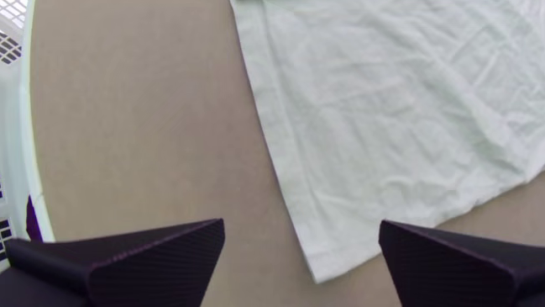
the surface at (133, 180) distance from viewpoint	22 cm
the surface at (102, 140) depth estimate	22 cm
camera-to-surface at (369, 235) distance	23 cm
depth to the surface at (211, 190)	23 cm
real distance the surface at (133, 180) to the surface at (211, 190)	7 cm
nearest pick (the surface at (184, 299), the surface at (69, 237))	the surface at (184, 299)
